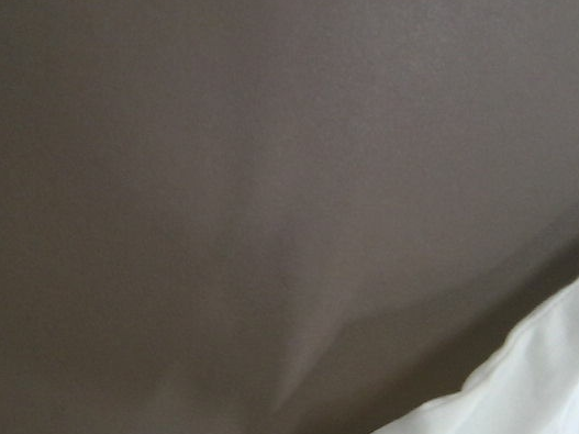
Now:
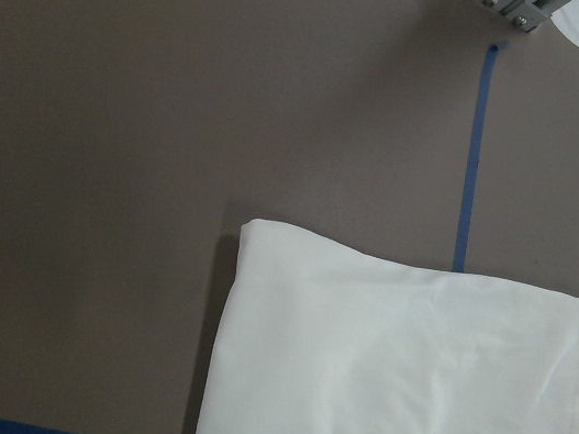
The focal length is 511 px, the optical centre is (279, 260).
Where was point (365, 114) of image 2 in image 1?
out of view
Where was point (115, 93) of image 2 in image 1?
out of view
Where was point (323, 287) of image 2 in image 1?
out of view
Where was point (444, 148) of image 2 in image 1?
out of view
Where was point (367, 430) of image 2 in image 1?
out of view
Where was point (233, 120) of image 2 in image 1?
out of view
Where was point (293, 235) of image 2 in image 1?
out of view
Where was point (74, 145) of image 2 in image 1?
out of view
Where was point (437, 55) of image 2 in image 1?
out of view
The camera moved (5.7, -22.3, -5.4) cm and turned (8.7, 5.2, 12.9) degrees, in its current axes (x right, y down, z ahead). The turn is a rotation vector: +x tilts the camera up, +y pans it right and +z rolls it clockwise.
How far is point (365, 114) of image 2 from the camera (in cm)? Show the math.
Same point in image 1: out of view, so can't triangulate
Estimated depth: about 34.0 cm
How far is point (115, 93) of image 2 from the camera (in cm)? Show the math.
Same point in image 1: out of view, so can't triangulate
Estimated depth: about 27.1 cm
